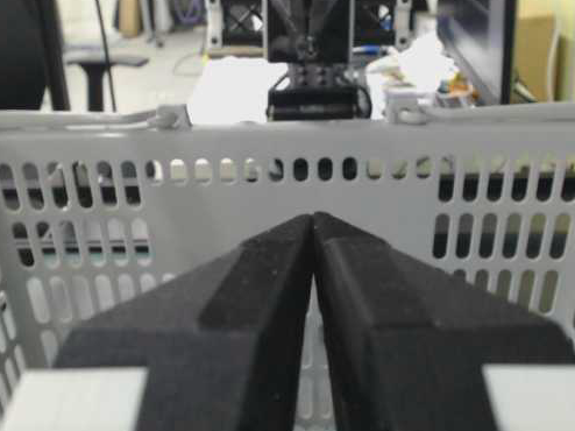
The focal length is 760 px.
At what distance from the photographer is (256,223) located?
1.305 feet

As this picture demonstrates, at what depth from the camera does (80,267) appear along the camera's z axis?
40.5 centimetres

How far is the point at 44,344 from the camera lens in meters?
0.40

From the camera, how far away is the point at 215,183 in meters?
0.39

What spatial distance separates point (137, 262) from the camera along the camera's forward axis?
40.6 centimetres

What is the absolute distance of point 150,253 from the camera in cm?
40.5

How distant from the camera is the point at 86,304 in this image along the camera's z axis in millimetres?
400

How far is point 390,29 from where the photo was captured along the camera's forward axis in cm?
52.9

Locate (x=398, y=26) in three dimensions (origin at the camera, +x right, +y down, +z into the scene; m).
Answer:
(0.078, -0.132, 0.526)

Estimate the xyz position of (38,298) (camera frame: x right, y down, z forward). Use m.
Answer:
(-0.127, 0.042, 0.389)

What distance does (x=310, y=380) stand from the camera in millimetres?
420
